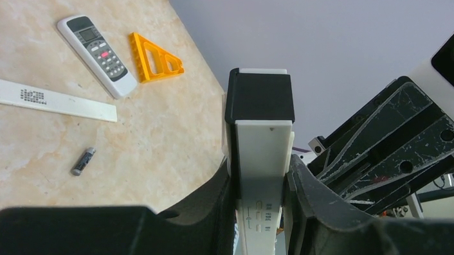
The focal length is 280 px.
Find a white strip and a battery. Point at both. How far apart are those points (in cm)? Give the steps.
White strip: at (40, 99), depth ≈ 34.0 cm
Battery: at (82, 162), depth ≈ 36.2 cm
Gap across the image ≈ 9.0 cm
Depth gap = 36.2 - 34.0 = 2.2 cm
Distance = √(gap across the image² + depth gap²) = √(9.0² + 2.2²) = 9.3 cm
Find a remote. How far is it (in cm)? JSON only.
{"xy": [78, 31], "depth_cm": 40.6}
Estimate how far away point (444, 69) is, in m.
0.194
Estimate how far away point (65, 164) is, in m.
0.346
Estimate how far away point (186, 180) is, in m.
0.537
